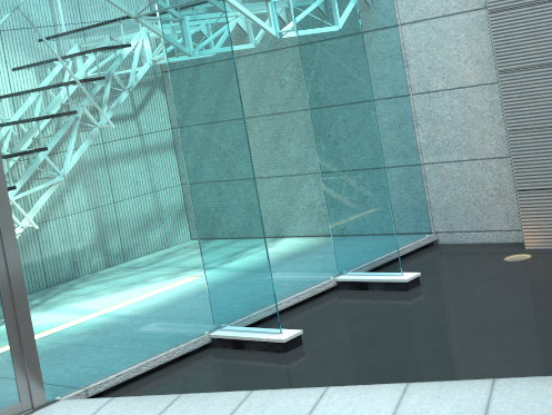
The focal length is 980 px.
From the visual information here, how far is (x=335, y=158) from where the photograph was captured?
4942 millimetres

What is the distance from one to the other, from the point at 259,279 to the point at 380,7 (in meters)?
2.07

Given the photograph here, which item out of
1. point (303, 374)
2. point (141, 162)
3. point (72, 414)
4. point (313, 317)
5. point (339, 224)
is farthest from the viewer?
point (339, 224)

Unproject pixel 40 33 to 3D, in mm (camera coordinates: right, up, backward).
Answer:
(-906, 666, -3702)

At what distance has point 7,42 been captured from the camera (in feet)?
11.8

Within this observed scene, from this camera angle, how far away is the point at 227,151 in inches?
162

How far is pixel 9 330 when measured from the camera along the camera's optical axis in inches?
140

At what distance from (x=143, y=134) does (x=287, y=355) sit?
3.55ft

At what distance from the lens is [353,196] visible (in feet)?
16.2

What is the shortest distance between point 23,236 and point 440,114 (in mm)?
2800

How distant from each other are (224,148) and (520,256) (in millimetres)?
1835

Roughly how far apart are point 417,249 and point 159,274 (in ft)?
6.59

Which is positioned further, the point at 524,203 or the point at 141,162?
the point at 524,203

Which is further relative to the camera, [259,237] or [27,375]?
[259,237]

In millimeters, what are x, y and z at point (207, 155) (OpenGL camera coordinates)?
(-294, 223, -4187)

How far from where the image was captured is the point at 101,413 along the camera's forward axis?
3.46 meters

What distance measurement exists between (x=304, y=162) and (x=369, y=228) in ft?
1.47

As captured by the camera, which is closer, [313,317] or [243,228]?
[243,228]

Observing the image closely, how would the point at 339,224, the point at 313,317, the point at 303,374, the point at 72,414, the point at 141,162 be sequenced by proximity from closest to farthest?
the point at 72,414
the point at 303,374
the point at 141,162
the point at 313,317
the point at 339,224

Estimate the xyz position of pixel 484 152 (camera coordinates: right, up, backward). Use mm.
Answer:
(1136, 302, -5493)

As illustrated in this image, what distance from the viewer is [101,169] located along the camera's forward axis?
3.91 m

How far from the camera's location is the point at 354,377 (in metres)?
3.63

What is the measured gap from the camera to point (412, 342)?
3.95 m
